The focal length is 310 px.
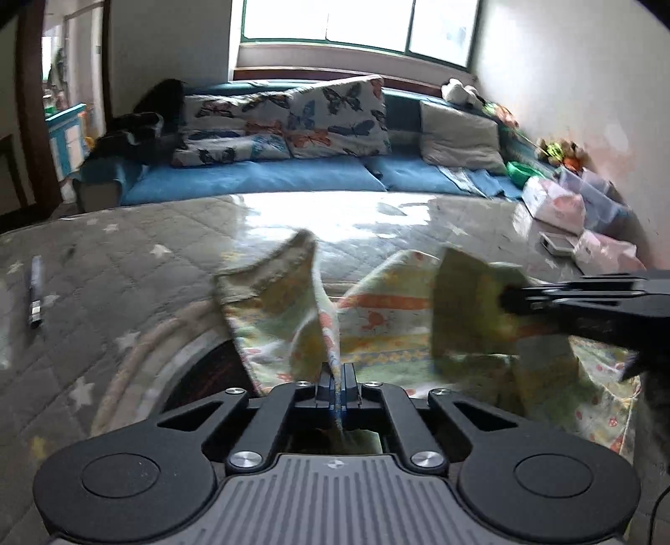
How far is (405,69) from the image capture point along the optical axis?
204.7 centimetres

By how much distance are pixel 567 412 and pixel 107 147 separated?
58.75 inches

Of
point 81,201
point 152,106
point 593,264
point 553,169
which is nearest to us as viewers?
point 593,264

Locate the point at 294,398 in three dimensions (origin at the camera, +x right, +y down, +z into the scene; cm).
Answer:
(-1.4, 3.3, 9.6)

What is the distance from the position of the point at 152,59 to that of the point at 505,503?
211.1 centimetres

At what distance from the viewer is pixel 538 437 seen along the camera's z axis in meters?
0.060

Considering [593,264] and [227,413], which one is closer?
[227,413]

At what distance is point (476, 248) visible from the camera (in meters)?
0.356

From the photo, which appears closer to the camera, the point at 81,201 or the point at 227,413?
the point at 227,413

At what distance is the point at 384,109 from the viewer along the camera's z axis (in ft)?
5.059

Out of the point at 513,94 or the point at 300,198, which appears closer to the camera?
the point at 300,198

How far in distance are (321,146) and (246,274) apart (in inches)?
57.06

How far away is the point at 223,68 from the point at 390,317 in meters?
1.887

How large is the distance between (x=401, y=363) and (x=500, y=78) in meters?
2.821

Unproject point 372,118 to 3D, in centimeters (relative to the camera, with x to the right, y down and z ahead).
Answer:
(19.8, -100.0, 154.9)

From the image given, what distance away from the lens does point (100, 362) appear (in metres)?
0.184

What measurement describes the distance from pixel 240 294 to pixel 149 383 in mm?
103

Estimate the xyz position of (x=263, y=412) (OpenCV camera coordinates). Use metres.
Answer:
(-0.021, 0.033, 0.083)

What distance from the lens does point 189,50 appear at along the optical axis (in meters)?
1.210

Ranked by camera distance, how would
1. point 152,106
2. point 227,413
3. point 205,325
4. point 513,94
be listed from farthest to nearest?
point 513,94 → point 152,106 → point 205,325 → point 227,413

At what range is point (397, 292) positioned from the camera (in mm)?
256

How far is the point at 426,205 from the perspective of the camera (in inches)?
16.87

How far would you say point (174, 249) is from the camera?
0.967 feet
